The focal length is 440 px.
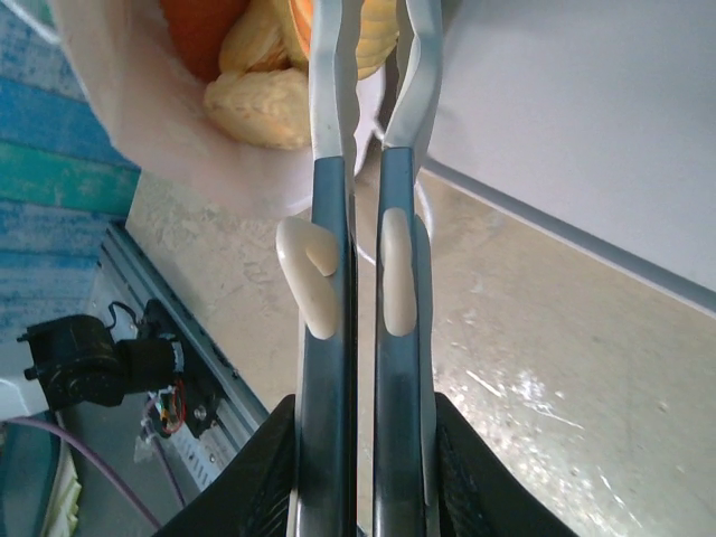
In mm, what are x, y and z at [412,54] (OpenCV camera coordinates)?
(13, -51, 106)

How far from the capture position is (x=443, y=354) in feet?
0.989

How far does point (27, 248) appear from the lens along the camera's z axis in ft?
2.144

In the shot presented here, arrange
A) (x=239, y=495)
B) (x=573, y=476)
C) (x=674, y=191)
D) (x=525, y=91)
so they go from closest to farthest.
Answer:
1. (x=239, y=495)
2. (x=674, y=191)
3. (x=573, y=476)
4. (x=525, y=91)

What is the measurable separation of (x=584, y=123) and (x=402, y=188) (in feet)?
0.699

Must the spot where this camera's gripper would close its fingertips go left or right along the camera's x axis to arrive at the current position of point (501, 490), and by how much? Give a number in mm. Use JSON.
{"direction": "right", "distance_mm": 17}

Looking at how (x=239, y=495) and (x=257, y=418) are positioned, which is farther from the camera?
(x=257, y=418)

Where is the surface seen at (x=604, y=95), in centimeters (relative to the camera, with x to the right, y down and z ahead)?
(14.0, -9.7, 24.6)

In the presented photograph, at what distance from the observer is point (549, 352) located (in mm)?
256

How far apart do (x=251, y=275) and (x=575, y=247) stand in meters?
0.309

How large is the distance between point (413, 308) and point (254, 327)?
383 millimetres

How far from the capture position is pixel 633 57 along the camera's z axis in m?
0.238

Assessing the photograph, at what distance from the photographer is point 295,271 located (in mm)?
80

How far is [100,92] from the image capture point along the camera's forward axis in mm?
277

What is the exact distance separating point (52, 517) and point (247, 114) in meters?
0.789

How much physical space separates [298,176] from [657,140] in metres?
0.272

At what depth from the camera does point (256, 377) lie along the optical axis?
0.433 metres

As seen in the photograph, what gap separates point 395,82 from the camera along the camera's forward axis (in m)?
0.342

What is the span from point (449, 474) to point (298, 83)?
1.095ft

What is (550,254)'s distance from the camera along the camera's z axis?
0.260 m

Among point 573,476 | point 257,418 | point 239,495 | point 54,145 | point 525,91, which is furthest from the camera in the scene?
point 54,145

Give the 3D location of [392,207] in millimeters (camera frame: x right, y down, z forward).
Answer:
(7, -12, 88)

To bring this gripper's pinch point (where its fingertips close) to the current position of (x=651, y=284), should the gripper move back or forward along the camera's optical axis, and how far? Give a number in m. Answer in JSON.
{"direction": "forward", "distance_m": 0.129}

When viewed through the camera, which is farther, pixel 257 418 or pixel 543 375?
pixel 257 418

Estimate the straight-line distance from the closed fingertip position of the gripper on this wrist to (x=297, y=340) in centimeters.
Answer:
31.1

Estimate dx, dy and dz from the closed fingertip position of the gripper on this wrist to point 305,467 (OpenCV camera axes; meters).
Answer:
(-0.010, 0.002, -0.022)

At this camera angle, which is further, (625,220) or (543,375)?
(543,375)
